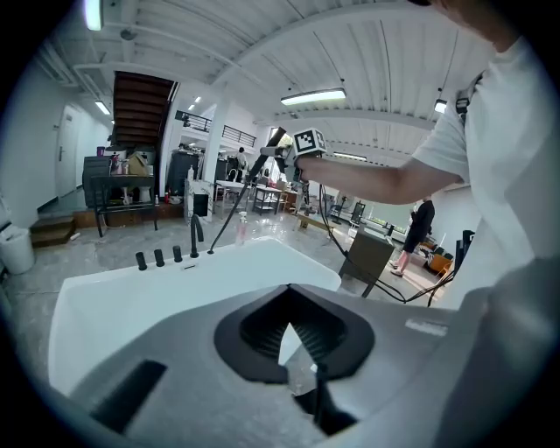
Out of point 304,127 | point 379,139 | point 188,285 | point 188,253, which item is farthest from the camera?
point 304,127

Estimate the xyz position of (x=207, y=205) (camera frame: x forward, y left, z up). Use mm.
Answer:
(2307, 1431, 322)

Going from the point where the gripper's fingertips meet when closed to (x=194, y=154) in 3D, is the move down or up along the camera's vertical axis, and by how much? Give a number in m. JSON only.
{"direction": "up", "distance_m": 1.469}

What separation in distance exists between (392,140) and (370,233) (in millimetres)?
2975

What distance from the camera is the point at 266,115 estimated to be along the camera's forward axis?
2.956 m

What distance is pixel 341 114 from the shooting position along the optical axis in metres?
2.156

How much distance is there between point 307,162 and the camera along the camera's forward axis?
0.359 m

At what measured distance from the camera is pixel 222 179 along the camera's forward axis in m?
3.088

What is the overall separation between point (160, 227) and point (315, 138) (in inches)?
103.69

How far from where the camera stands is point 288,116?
292.3cm

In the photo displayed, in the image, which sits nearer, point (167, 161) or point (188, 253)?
point (188, 253)

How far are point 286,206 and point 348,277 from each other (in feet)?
11.196

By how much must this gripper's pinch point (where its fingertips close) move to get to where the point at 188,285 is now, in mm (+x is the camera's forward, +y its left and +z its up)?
(523, 561, -319)

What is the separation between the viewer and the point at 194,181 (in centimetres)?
200.0

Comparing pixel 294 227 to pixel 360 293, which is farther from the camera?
pixel 294 227

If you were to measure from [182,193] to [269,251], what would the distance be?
2.500m

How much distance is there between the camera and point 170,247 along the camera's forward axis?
1.474m

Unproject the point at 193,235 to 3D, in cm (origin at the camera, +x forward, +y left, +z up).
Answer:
(65.4, 49.7, -7.7)

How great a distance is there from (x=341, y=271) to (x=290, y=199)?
3.510m

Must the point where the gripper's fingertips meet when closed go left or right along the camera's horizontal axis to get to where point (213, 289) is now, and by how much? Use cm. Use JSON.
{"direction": "left", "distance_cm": 47.3}

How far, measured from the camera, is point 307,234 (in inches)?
129.17

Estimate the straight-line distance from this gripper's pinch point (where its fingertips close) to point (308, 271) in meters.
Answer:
0.936

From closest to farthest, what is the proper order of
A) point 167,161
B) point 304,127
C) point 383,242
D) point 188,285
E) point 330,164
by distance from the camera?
point 330,164, point 188,285, point 383,242, point 167,161, point 304,127

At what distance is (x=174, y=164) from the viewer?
81.79 inches

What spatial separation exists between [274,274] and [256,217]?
2599mm

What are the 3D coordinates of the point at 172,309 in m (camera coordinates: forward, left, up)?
(0.519, 0.603, -0.478)

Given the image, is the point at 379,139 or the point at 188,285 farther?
the point at 379,139
